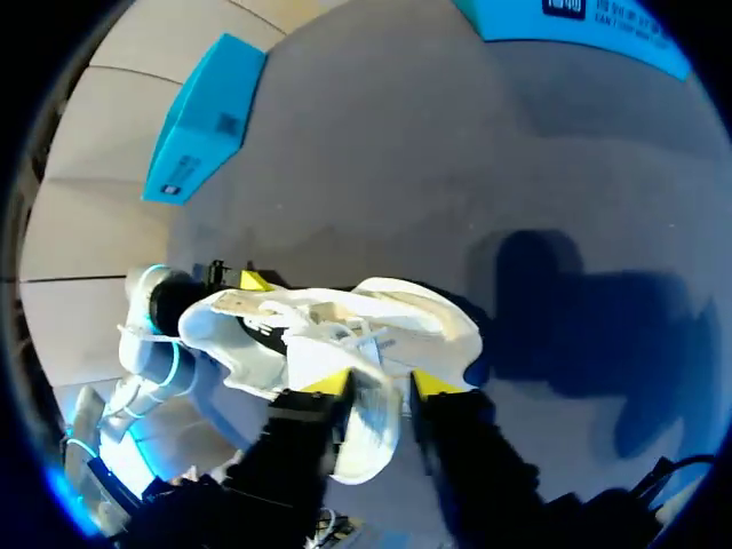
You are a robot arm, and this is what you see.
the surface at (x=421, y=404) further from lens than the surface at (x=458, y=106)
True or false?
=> false
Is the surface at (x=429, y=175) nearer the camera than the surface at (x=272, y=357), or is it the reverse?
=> the surface at (x=429, y=175)
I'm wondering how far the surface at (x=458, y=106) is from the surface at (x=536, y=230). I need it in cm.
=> 13 centimetres
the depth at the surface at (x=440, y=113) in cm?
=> 18 centimetres
